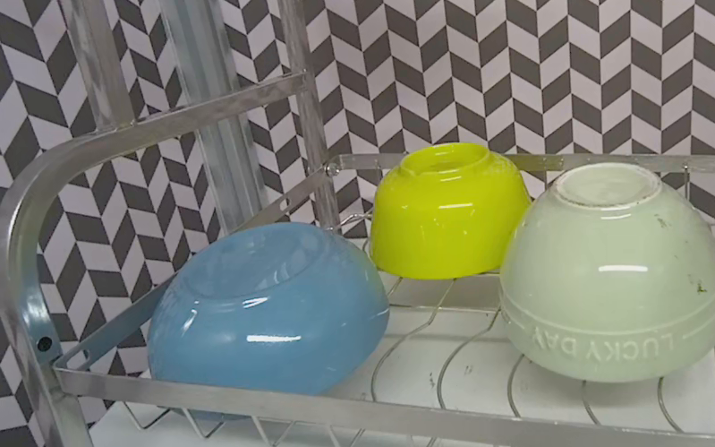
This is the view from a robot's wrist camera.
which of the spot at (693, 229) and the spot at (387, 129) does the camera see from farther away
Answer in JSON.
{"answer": "spot at (387, 129)"}

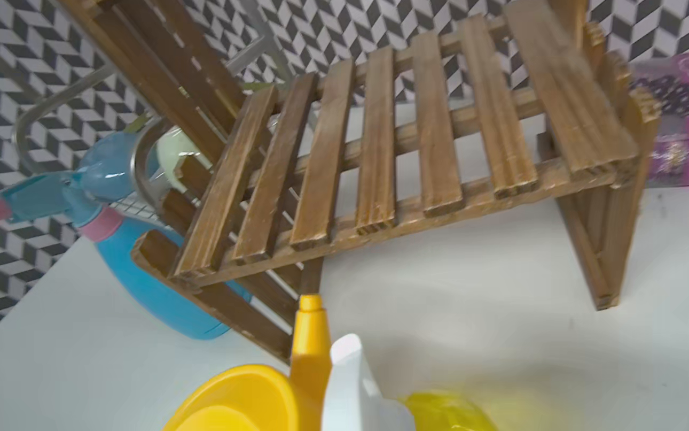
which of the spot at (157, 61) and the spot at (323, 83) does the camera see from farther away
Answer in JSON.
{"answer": "spot at (323, 83)"}

